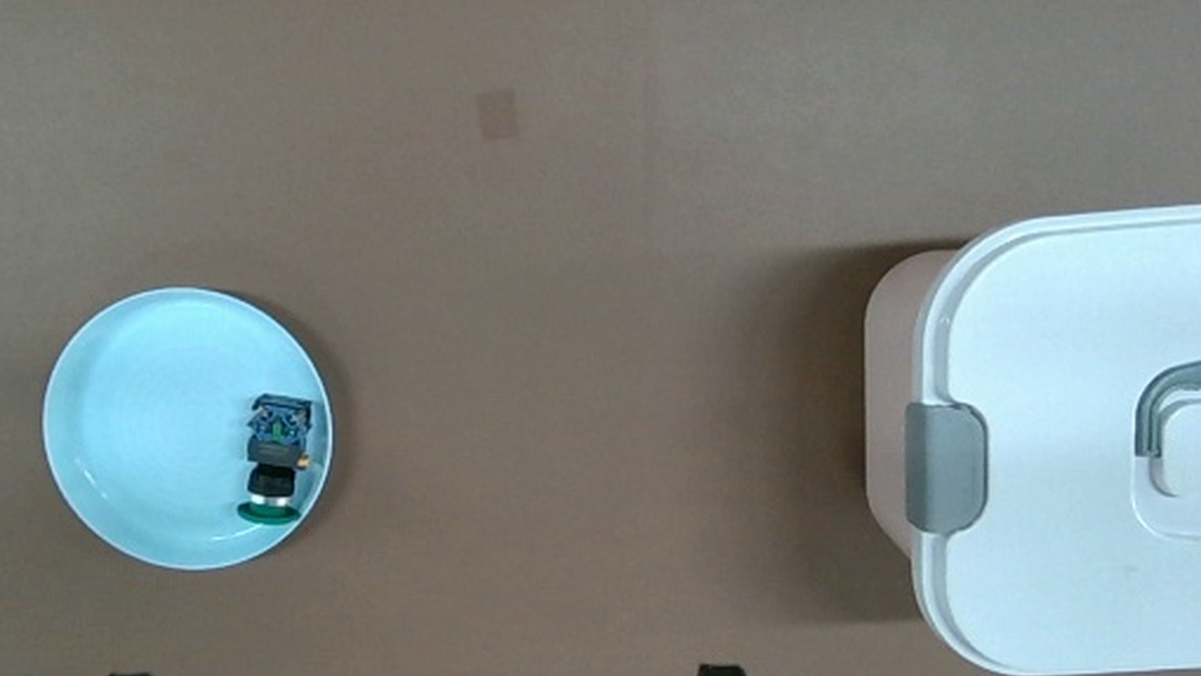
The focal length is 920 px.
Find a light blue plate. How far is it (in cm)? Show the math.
Location: (156, 387)
Endpoints: (85, 326), (290, 531)
Span in pixels = √((290 − 85)² + (531 − 326)²) = 290 px
True span ≈ 18.4 cm
Distance from the camera = focal length × true span / span in pixels = 920 × 18.4 / 290 = 58.4 cm
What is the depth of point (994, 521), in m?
0.448
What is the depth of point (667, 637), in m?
0.623
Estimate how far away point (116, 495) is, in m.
0.603
